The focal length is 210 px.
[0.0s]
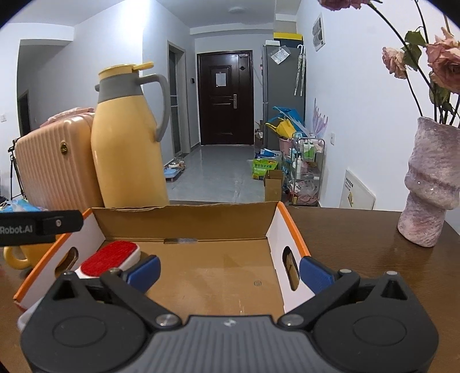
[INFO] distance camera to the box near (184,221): 33.8 centimetres
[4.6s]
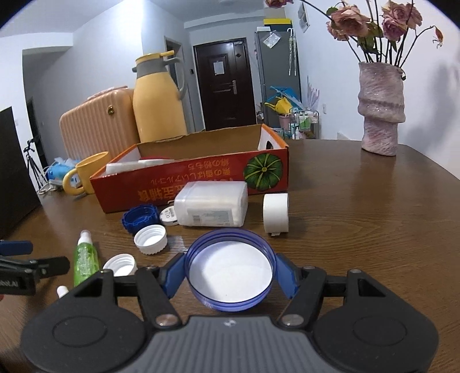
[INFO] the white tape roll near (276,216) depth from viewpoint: 22.0 centimetres
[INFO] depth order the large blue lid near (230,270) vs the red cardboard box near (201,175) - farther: the red cardboard box
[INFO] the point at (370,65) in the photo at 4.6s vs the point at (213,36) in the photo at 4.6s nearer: the point at (370,65) in the photo at 4.6s
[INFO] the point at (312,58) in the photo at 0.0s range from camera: 185.7 centimetres
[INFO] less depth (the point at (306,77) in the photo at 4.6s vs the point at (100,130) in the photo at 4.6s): the point at (100,130) in the photo at 4.6s
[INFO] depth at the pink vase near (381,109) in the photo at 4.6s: 37.8 centimetres
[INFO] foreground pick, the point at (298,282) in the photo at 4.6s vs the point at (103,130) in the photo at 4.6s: the point at (298,282) in the photo at 4.6s
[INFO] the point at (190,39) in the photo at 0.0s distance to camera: 333.2 centimetres
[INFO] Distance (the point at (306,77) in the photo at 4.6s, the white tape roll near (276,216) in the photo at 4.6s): 256.7 centimetres
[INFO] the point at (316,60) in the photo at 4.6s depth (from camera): 151.6 centimetres
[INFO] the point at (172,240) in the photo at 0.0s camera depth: 35.7 centimetres
